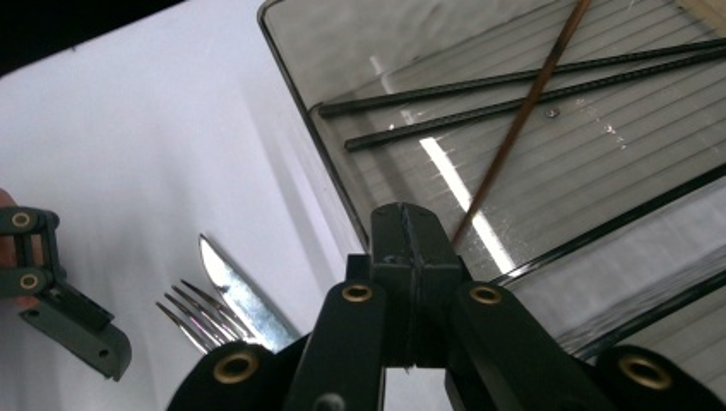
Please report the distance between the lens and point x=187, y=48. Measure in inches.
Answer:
Roughly 11 inches.
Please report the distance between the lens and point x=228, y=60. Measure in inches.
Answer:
Roughly 10 inches.
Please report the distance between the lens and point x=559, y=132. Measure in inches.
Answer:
Roughly 8 inches.
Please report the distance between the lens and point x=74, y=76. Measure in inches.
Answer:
Roughly 11 inches.
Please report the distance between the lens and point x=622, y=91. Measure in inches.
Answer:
Roughly 8 inches.
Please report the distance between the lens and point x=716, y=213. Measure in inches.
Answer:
Roughly 7 inches.
